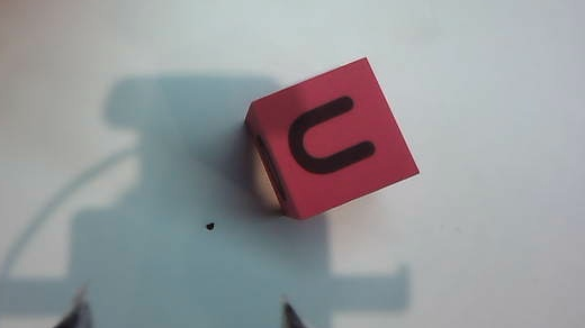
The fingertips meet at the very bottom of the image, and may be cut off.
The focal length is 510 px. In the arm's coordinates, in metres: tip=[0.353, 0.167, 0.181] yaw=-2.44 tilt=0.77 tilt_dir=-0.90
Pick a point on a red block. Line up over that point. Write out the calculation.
Red block: pixel (331, 145)
Spot straight below the gripper: (205, 262)
Gap right in the image ≈ 0.048 m
Gap up in the image ≈ 0.048 m
Image right, in the arm's axes = (cos(yaw), sin(yaw)) = (cos(-2.44), sin(-2.44)) = (-0.764, -0.645)
Image up, in the arm's axes = (-sin(yaw), cos(yaw)) = (0.645, -0.764)
Move = gap right × image right + gap up × image up = 0.048 × (-0.764, -0.645) + 0.048 × (0.645, -0.764) = (-0.006, -0.068) m
Goal = tip + move = (0.353, 0.167) + (-0.006, -0.068) = (0.347, 0.099) m
Length of the move = √((-0.006)² + (-0.068)²) = 0.068 m
Lined up to begin with (within 0.02 m)? 0.068 ≥ 0.02, so no
